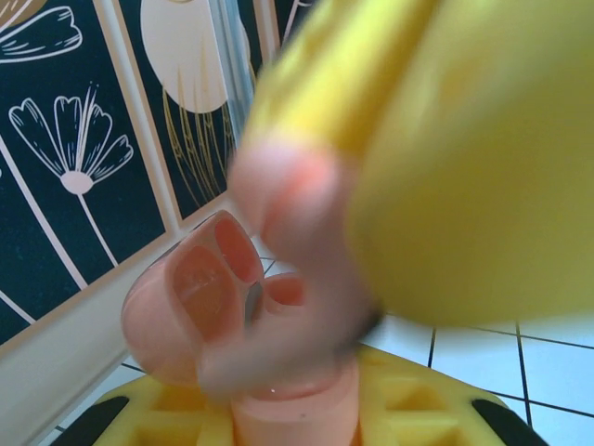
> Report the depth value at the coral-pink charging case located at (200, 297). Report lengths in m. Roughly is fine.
0.07 meters.
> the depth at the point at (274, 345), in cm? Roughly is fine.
6 centimeters.
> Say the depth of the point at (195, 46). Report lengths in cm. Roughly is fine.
66 centimeters.
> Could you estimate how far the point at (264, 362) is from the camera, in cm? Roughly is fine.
6 centimeters.
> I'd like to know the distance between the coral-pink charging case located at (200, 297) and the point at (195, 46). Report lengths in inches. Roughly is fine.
27 inches.
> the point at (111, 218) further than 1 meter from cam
No.
